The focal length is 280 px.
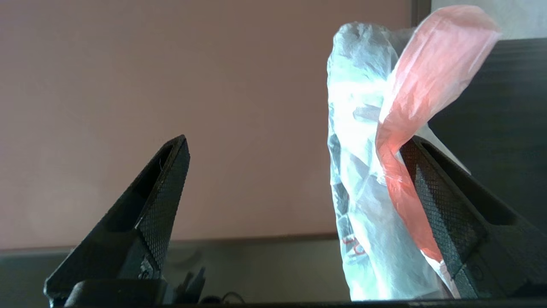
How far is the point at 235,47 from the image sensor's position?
646mm

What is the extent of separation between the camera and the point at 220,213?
2.489 ft

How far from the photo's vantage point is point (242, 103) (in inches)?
26.73

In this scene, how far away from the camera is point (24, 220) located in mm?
750

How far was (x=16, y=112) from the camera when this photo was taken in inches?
26.46

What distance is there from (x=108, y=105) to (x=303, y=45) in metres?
0.500

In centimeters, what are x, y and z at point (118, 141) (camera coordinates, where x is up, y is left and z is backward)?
(3.3, 40.2, -70.3)

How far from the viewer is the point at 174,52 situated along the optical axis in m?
0.652

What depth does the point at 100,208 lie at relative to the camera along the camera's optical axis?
749 millimetres

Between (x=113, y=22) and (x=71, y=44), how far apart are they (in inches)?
4.46

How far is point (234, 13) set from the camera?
0.628 m

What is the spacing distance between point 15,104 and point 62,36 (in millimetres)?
209

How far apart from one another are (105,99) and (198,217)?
1.260 feet

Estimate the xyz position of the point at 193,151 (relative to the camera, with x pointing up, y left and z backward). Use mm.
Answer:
(8, 206, -700)

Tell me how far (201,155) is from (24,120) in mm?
445

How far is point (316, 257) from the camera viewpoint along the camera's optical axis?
71.7cm

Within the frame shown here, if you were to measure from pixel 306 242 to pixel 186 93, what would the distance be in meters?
0.509

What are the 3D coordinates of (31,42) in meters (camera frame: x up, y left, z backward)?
(0.262, 0.570, -0.638)
